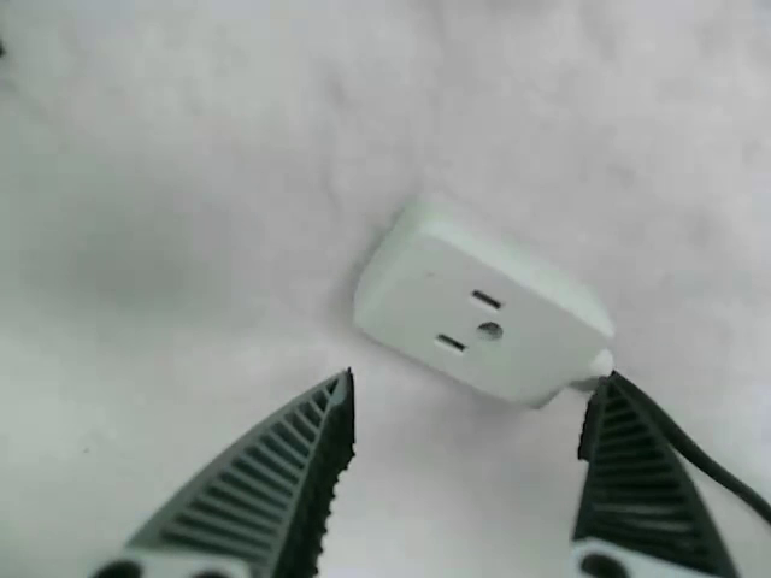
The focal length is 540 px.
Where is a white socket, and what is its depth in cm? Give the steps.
Location: (482, 318)
Edges: (452, 377), (525, 253)
Span in the image = sqrt((525 - 452)**2 + (377 - 253)**2) = 144 px
Physical span ~ 3.5 cm
Distance from the camera = focal length * physical span / span in the image = 540 * 3.5 / 144 = 13.1 cm
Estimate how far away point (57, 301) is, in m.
0.131
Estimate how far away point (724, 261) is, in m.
0.123
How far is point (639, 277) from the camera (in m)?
0.125
